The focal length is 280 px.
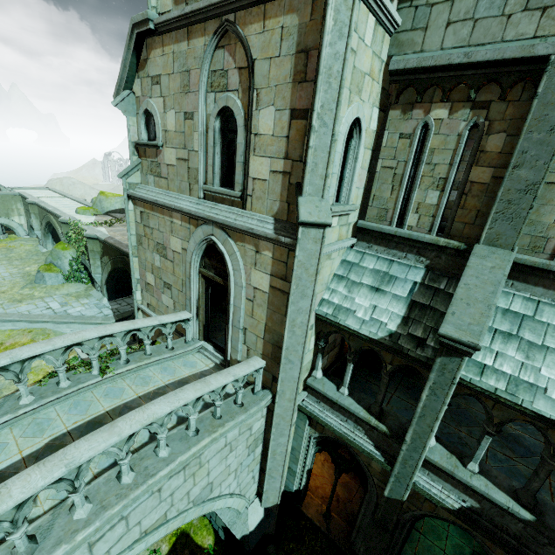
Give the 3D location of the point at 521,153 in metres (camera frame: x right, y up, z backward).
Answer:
(4.62, 2.35, -5.27)

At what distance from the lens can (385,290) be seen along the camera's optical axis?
23.0ft

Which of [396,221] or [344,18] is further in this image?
[396,221]

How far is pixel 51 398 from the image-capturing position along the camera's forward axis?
20.2ft

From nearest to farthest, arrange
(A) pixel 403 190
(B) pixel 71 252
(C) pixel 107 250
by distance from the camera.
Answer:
(A) pixel 403 190 < (C) pixel 107 250 < (B) pixel 71 252

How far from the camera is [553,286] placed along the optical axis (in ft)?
18.3

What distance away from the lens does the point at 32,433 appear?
18.7 ft

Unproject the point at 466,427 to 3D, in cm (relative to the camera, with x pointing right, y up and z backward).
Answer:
(580, -461, -858)

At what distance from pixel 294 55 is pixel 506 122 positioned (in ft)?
14.3

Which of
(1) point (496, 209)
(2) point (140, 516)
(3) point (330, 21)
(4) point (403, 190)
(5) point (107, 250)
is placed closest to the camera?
(3) point (330, 21)

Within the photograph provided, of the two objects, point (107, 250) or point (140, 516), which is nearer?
point (140, 516)

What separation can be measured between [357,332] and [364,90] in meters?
5.49

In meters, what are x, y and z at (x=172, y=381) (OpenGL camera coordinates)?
(-2.88, -2.86, -7.70)

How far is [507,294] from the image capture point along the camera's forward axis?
5903mm

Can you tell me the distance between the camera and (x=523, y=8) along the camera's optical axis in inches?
192

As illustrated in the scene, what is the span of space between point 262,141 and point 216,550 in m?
12.3

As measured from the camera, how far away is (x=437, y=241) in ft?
21.5

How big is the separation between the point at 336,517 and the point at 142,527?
7.66m

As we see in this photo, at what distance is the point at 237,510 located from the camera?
28.0ft

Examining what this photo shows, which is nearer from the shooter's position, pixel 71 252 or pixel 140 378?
pixel 140 378

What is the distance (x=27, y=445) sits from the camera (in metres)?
5.45

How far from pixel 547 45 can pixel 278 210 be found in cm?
544

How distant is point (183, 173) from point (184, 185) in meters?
0.34
